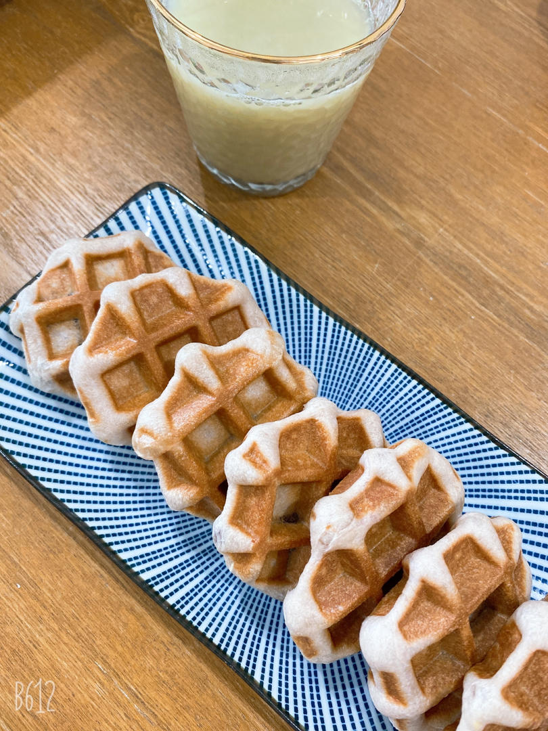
Which is the far one, the surface at x=368, y=524 or the surface at x=538, y=560?
(a) the surface at x=538, y=560 (b) the surface at x=368, y=524
-> (a)
Tell me the distance from the viewpoint to the waffle at x=367, y=542.
(a) 32.1 centimeters (b) 15.6 centimeters
-> (a)
Which of the surface at x=178, y=434 or the surface at x=402, y=385 is the shorter distance from the camera?
(a) the surface at x=178, y=434 (b) the surface at x=402, y=385
-> (a)
Distance, the surface at x=178, y=434 to the waffle at x=367, y=542?
(a) 6.9 centimeters (b) 4.7 centimeters (c) 3.2 centimeters (d) 2.2 centimeters
-> (a)
